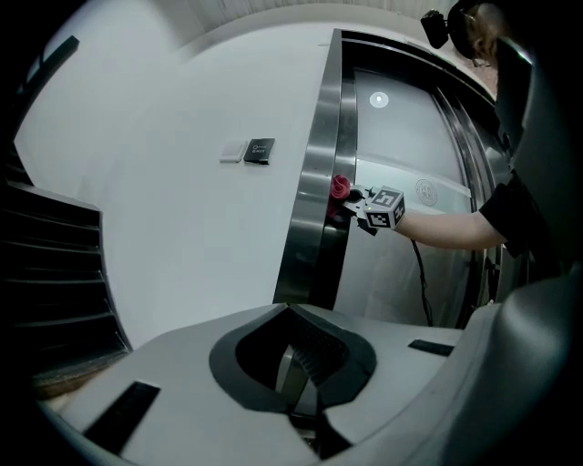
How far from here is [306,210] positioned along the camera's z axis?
29.9cm

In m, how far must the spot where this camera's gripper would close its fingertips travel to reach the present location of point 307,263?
0.17

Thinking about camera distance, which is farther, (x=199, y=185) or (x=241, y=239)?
(x=199, y=185)

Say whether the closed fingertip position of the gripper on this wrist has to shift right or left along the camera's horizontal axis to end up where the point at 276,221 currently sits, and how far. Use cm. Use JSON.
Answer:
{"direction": "left", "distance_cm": 5.0}

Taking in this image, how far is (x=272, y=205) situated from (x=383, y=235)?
1.356 ft

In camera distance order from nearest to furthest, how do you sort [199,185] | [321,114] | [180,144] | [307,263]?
[307,263] → [321,114] → [199,185] → [180,144]

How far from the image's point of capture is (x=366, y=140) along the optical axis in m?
0.53

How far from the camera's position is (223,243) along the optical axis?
1.172 ft

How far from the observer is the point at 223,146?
42.4cm

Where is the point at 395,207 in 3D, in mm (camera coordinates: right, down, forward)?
(213, -43, 246)

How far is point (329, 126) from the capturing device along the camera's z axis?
0.33 metres

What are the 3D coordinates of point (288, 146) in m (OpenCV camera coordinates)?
(-0.014, -0.246, 0.378)

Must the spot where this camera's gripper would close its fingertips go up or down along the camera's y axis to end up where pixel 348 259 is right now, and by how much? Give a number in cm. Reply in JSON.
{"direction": "down", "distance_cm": 5.9}

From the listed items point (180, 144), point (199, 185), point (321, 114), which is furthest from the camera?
point (180, 144)

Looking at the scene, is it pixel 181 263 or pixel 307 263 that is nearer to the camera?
pixel 307 263

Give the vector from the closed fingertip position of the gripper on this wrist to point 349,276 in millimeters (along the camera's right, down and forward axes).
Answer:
(194, 118, 349)

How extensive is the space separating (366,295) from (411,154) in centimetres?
67.1

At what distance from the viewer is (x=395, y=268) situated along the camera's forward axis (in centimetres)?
43.4

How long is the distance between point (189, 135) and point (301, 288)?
2.595ft

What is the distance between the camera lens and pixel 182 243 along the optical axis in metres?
0.39

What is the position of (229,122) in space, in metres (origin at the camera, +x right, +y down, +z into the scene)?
(-0.260, -0.434, 0.447)

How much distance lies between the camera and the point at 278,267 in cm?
32.1

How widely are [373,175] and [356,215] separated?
301 mm

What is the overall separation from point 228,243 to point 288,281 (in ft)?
0.65

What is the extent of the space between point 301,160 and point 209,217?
317 millimetres

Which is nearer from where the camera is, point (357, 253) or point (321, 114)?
point (321, 114)

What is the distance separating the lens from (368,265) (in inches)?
17.90
